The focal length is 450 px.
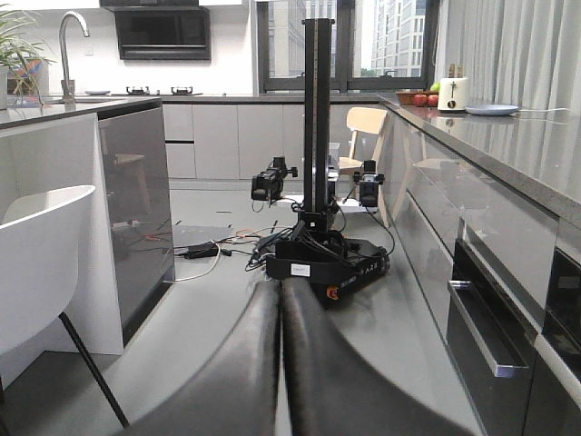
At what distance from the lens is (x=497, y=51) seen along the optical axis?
2843mm

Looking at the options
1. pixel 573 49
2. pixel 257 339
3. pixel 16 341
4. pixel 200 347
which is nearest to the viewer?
pixel 257 339

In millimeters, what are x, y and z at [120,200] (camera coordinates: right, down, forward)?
(-600, 9, 1690)

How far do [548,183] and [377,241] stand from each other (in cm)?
210.2

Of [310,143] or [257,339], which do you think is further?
[310,143]

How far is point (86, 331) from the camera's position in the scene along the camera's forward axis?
1718 mm

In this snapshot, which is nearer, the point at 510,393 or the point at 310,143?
the point at 510,393

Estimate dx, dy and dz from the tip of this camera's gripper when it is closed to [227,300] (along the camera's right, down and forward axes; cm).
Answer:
(-24.9, 45.2, 199.7)

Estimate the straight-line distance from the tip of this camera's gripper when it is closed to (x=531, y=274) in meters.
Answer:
0.94

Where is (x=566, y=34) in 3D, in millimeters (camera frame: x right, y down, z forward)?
(1277, -729, 2016)

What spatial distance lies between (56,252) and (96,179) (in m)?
0.58

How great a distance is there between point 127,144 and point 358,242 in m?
1.28

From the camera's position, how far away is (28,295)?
973mm

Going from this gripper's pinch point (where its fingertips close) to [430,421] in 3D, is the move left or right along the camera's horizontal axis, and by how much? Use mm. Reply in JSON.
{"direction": "right", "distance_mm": 20}

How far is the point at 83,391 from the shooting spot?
1.52 meters

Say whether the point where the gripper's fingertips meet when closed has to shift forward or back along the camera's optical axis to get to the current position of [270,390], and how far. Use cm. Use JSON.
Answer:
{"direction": "back", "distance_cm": 5.1}

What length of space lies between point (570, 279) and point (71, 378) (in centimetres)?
155.6

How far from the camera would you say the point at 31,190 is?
5.157 feet

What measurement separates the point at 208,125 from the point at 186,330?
2492 millimetres

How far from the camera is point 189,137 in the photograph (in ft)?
13.46

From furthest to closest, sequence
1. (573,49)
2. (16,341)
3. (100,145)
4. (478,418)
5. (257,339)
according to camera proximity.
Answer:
(573,49)
(100,145)
(478,418)
(16,341)
(257,339)

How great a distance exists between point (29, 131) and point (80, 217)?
0.32 meters

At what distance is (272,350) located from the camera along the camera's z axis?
8.3 cm

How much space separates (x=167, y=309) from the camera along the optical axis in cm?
203.8

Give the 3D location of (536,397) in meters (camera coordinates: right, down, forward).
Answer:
(0.509, 0.397, 0.898)

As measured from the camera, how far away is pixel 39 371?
5.320 ft

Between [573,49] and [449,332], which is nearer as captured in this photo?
[449,332]
